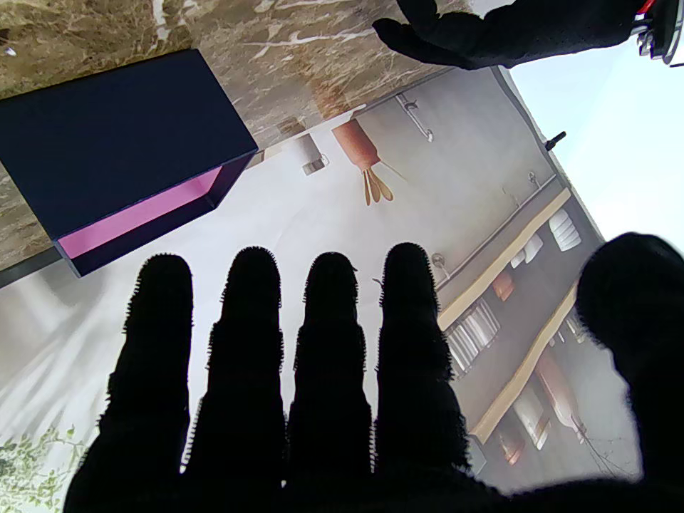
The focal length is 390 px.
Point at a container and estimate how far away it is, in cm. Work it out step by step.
Pixel: (111, 136)
Opposite edges: (22, 195), (224, 92)
Apparent span = sqrt((224 - 22)^2 + (195 - 92)^2) = 227 px
True span: about 12.4 cm
Depth = focal length * true span / apparent span = 390 * 12.4 / 227 = 21.3 cm
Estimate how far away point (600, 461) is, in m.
0.90
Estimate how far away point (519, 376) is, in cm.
83.4
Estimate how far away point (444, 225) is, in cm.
81.9
